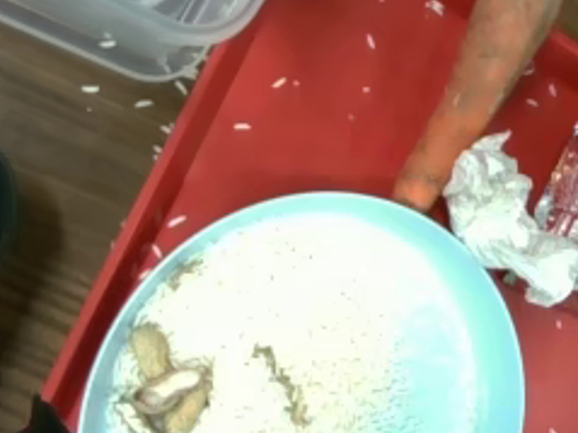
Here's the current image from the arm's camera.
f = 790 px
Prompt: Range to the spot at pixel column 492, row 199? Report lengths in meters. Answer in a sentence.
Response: From the viewpoint of this photo, the spot at pixel column 492, row 199 is 0.324 m away.

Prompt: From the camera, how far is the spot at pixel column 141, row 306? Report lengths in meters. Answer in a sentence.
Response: The spot at pixel column 141, row 306 lies at roughly 0.314 m from the camera.

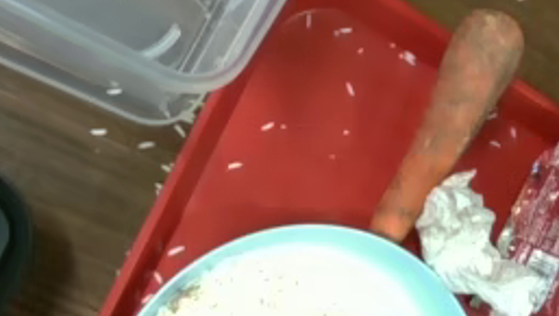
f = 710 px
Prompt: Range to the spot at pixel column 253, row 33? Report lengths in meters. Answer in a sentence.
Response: From the viewpoint of this photo, the spot at pixel column 253, row 33 is 0.240 m away.

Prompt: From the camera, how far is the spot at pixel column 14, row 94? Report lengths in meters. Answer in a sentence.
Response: The spot at pixel column 14, row 94 lies at roughly 0.318 m from the camera.

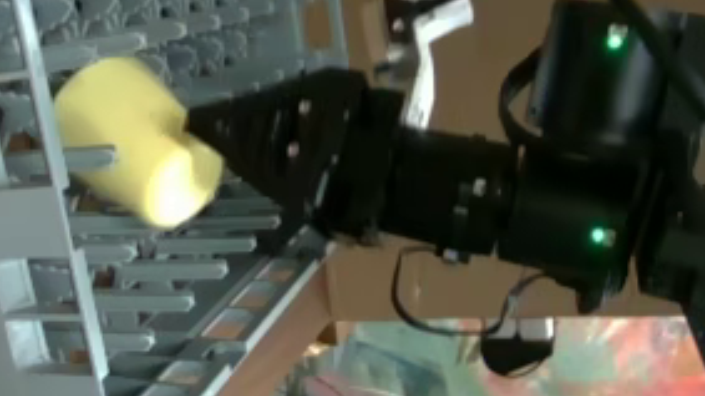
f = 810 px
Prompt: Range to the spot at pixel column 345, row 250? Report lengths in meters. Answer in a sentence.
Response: From the viewpoint of this photo, the spot at pixel column 345, row 250 is 1.034 m away.

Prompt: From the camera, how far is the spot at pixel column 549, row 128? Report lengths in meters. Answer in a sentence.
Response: The spot at pixel column 549, row 128 lies at roughly 0.380 m from the camera.

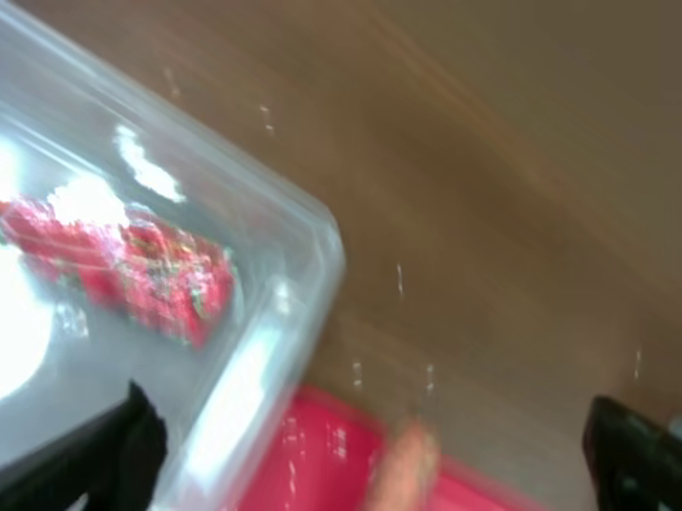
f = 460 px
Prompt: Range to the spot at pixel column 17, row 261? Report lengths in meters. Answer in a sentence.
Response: From the viewpoint of this photo, the spot at pixel column 17, row 261 is 0.267 m away.

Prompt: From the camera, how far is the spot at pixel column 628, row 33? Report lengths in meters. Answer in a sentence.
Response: The spot at pixel column 628, row 33 lies at roughly 0.560 m from the camera.

